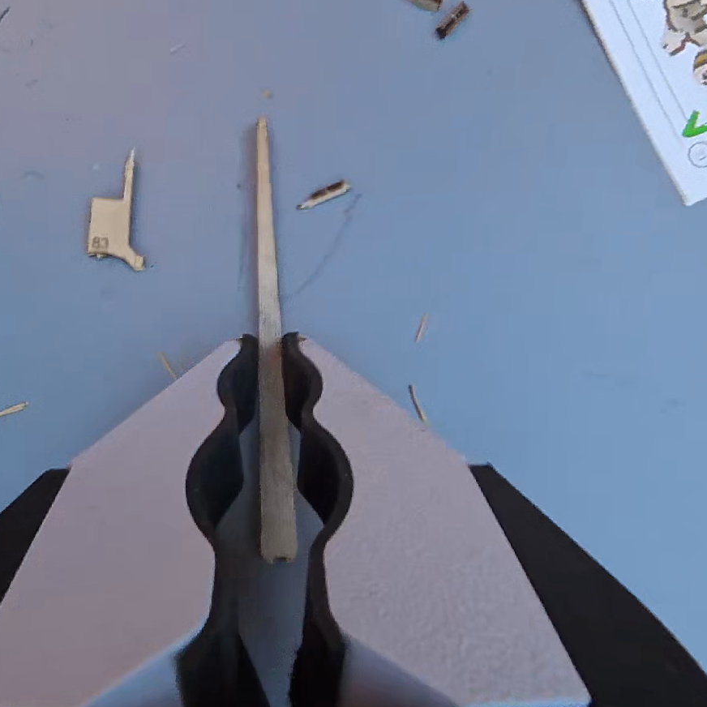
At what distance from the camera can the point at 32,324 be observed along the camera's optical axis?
15.0cm

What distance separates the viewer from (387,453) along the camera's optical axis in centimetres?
9.9

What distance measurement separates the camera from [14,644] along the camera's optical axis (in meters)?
0.064

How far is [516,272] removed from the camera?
0.166 metres

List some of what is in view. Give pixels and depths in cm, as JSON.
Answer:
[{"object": "thin pointed wooden stick", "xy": [266, 261], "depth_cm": 15.6}]

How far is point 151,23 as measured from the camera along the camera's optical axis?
16.2 cm

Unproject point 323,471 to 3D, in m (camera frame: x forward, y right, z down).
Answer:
(0.101, -0.005, 0.019)

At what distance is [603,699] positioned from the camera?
66 millimetres

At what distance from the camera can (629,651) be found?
0.071 m

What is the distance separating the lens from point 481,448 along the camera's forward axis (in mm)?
160

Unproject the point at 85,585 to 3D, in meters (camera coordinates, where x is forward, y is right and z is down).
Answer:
(0.072, -0.032, 0.028)
